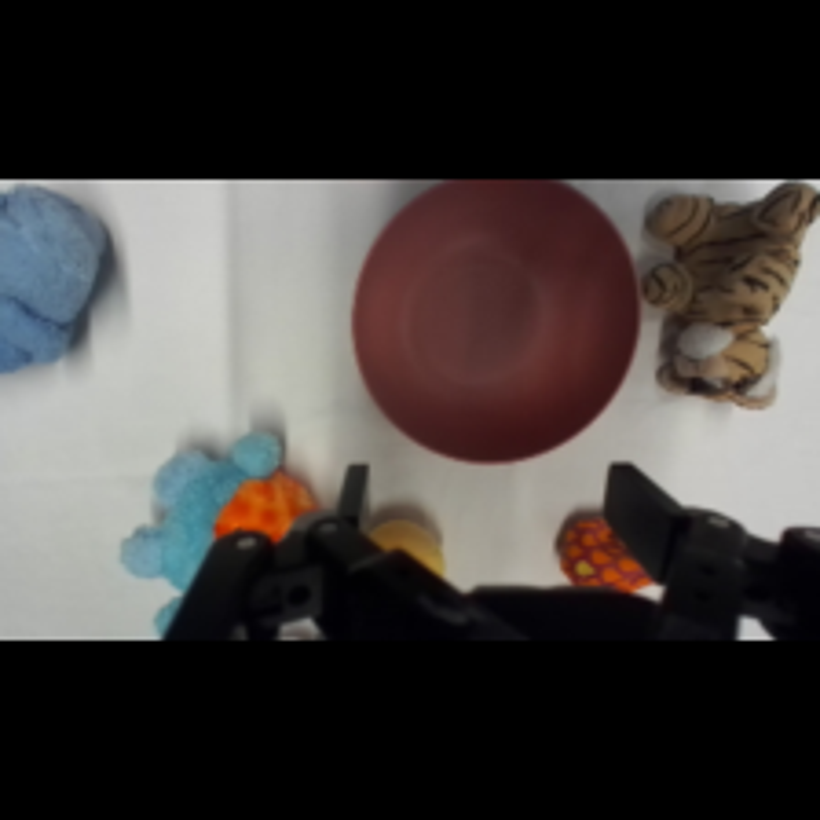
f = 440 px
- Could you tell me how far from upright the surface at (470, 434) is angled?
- 24°
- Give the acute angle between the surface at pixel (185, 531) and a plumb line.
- 82°
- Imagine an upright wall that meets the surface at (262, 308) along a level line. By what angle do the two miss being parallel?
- 90°
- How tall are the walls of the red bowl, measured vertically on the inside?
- 5.5 cm
